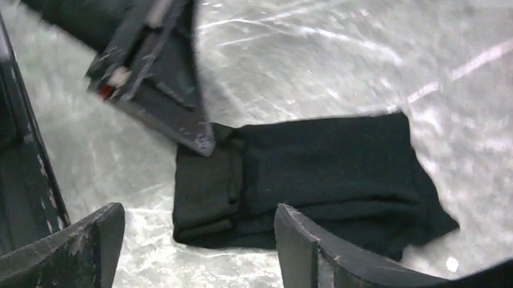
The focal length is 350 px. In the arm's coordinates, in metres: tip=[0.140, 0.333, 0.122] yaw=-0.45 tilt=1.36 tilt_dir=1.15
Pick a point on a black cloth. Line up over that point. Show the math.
Black cloth: at (330, 166)
Spot straight below the gripper: (226, 270)
Gap right in the image ≈ 0.079 m
Gap up in the image ≈ 0.070 m
Image right, in the arm's axes = (cos(yaw), sin(yaw)) = (cos(-0.45), sin(-0.45)) = (0.900, -0.435)
Image up, in the arm's axes = (-sin(yaw), cos(yaw)) = (0.435, 0.900)
Move = gap right × image right + gap up × image up = 0.079 × (0.900, -0.435) + 0.070 × (0.435, 0.900) = (0.102, 0.029) m
New position = tip + move = (0.140, 0.333) + (0.102, 0.029) = (0.242, 0.362) m
Distance to move = √(0.102² + 0.029²) = 0.106 m
Lined up already (within 0.02 m)? 0.106 ≥ 0.02, so no
